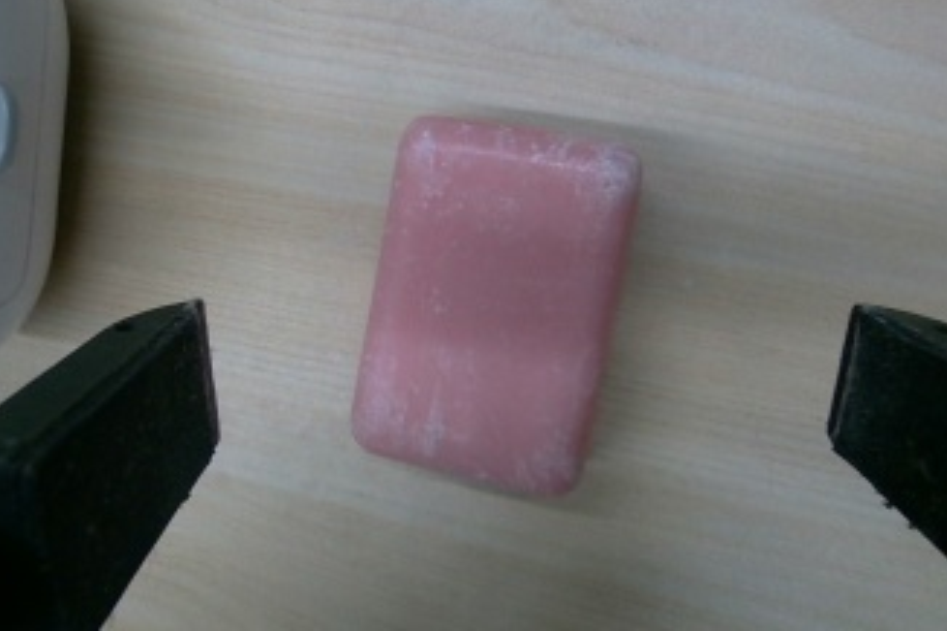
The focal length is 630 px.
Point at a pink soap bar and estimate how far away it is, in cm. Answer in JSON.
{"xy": [512, 196], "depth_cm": 13.2}
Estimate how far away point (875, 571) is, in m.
0.146
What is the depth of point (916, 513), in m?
0.078
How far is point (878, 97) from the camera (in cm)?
14.3
